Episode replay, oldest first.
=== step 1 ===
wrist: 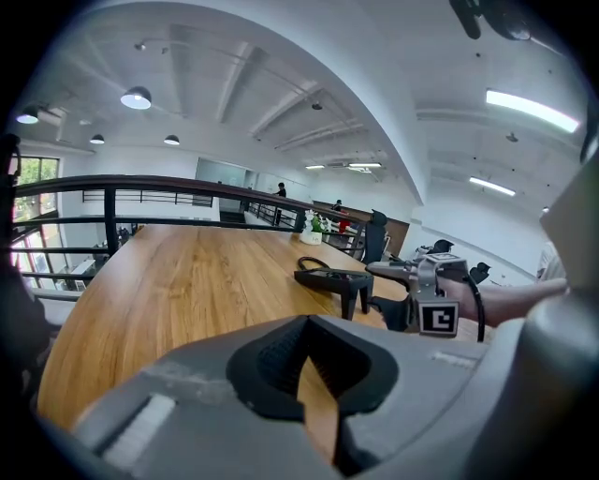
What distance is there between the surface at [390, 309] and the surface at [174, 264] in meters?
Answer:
0.5 metres
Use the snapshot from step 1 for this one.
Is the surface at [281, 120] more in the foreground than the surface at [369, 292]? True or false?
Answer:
false
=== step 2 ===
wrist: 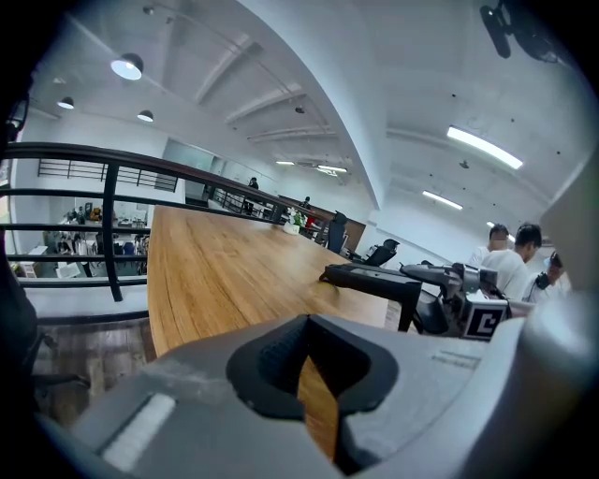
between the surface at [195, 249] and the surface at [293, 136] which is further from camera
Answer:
the surface at [293, 136]
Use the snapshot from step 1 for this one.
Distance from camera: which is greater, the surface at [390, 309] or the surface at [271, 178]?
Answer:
the surface at [271, 178]
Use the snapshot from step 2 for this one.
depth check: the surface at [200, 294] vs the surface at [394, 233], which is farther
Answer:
the surface at [394, 233]
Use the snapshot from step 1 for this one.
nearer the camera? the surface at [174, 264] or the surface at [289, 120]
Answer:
the surface at [174, 264]
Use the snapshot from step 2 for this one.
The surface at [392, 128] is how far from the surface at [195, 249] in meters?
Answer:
3.8 metres
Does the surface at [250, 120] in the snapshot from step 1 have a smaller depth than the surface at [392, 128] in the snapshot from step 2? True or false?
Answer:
false
